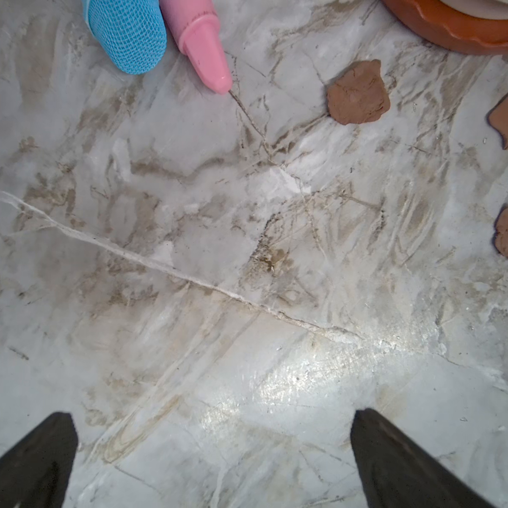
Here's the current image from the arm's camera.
[INFO] the pink tube at <190, 22> lateral side vs the fingertips: Left
[INFO] the terracotta saucer at <464, 34> lateral side vs the fingertips: Right
[INFO] forward reach from the jaw tips to the terracotta saucer at <464, 34>: 17 cm
